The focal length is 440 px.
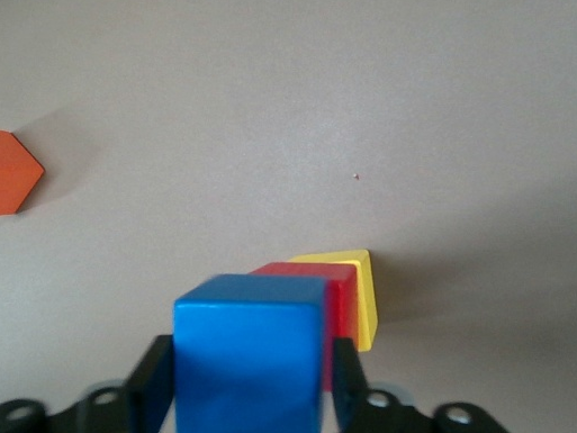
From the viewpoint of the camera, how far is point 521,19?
248mm

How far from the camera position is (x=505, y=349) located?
260mm

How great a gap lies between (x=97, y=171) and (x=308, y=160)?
0.545ft

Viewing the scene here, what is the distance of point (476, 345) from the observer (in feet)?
0.868

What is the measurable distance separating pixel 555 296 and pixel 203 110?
0.826 feet

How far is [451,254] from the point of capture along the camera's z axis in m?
0.266

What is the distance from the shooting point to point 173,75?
310mm

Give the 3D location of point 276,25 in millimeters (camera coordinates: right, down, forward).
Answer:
(-8, -129, 287)

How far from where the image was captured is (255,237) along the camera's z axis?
0.299 meters

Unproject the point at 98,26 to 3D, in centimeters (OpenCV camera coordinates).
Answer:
(-14.5, -14.5, 32.5)

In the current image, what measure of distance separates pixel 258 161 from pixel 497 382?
7.99 inches

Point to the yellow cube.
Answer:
[360,279]

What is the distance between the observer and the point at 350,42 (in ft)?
0.903

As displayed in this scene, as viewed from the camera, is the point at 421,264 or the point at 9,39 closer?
the point at 421,264

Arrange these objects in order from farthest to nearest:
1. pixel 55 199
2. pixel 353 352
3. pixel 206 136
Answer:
1. pixel 55 199
2. pixel 206 136
3. pixel 353 352

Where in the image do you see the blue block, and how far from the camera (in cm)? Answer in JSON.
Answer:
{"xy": [249, 362], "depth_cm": 14.1}

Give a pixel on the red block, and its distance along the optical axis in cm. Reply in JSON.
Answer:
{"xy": [342, 292], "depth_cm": 17.7}

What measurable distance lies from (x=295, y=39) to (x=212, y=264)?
164mm

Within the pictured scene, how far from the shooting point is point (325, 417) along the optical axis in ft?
0.959

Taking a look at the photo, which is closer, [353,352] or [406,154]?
[353,352]
